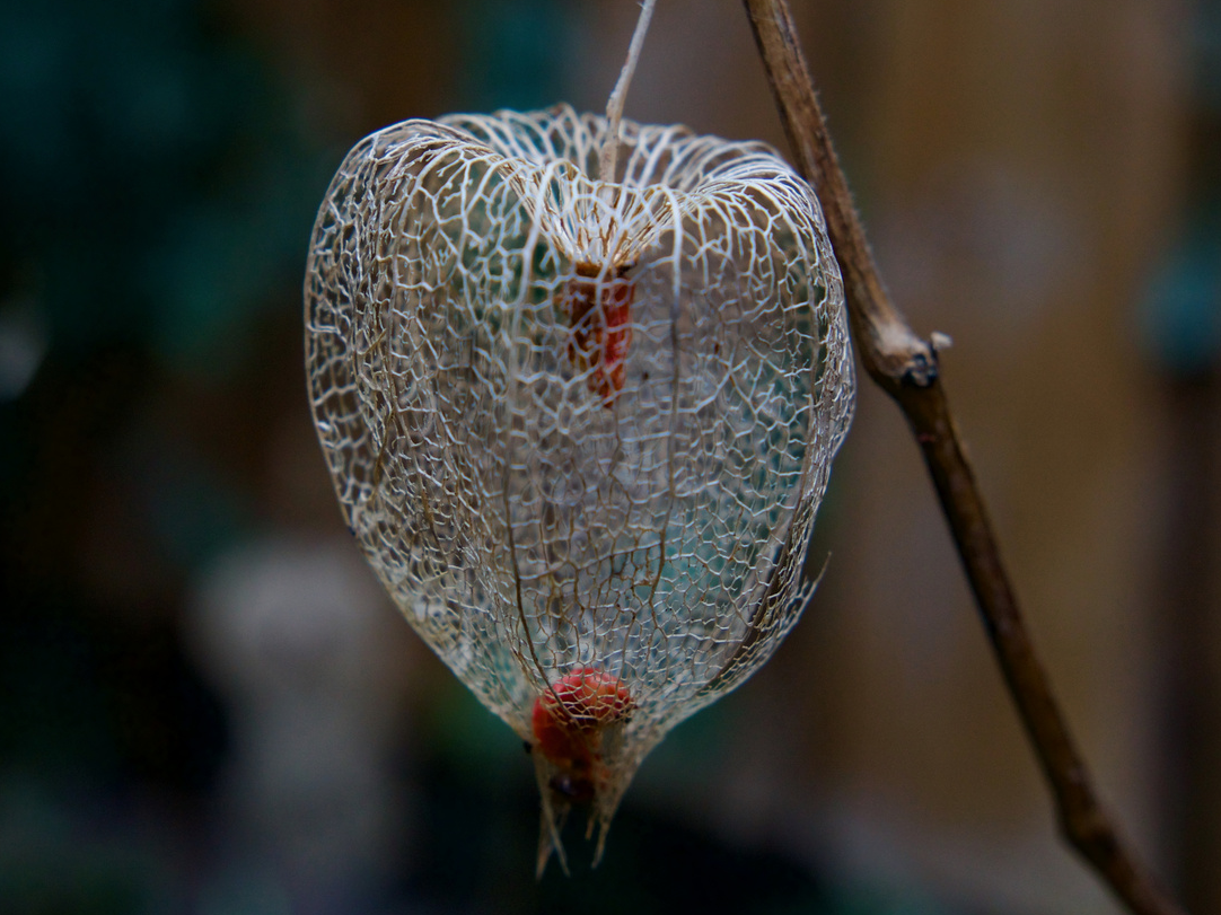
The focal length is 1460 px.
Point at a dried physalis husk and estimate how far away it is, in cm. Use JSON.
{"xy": [582, 414], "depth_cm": 10.0}
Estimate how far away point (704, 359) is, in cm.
10.1
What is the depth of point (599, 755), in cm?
10.5
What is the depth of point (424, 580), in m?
0.11
